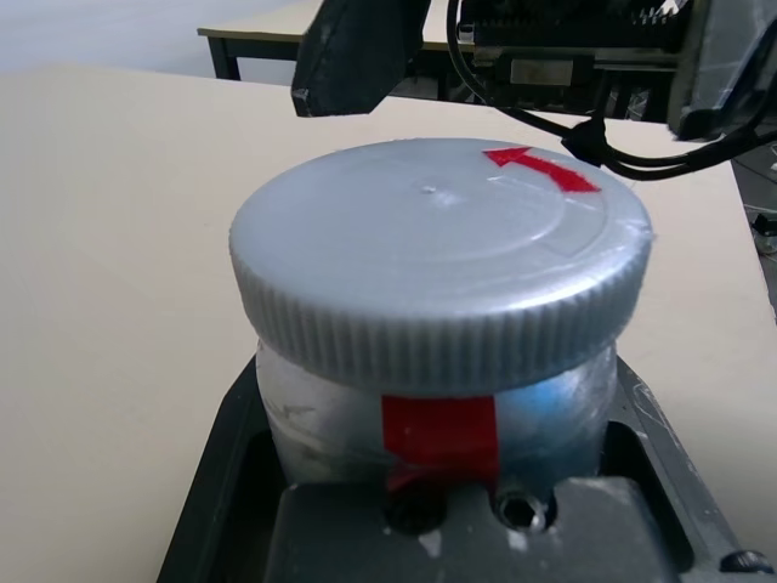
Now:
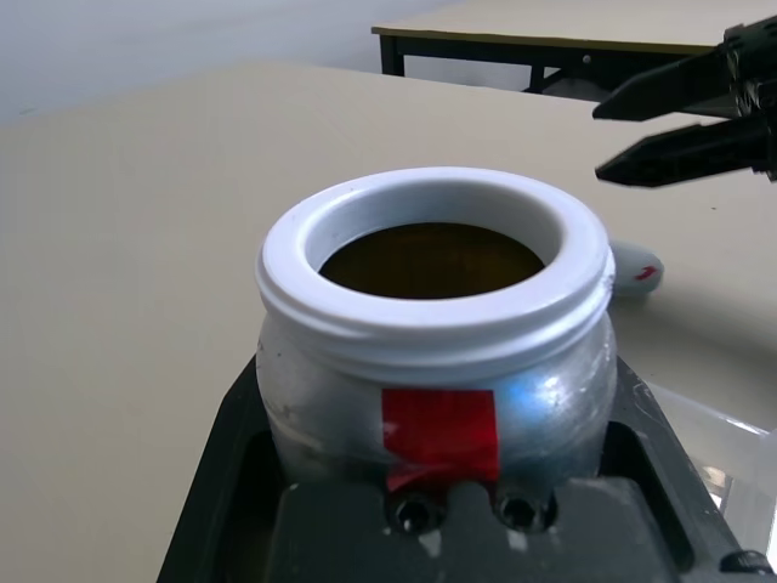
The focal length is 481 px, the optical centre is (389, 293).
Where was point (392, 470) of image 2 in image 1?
on the gripper
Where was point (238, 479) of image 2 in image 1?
on the gripper
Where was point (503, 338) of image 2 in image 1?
moved
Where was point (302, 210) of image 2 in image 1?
moved
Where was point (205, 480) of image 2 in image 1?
on the gripper
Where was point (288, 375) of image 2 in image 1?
on the gripper
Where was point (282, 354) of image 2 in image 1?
on the gripper
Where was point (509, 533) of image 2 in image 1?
on the gripper
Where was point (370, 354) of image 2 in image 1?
moved
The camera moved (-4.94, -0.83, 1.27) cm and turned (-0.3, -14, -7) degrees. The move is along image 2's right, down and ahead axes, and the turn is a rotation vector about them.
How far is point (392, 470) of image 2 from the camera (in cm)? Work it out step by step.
In image 1: it moves with the camera, so can't triangulate
Depth: about 6.5 cm
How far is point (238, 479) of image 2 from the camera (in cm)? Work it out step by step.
In image 1: it moves with the camera, so can't triangulate
Depth: about 7.2 cm
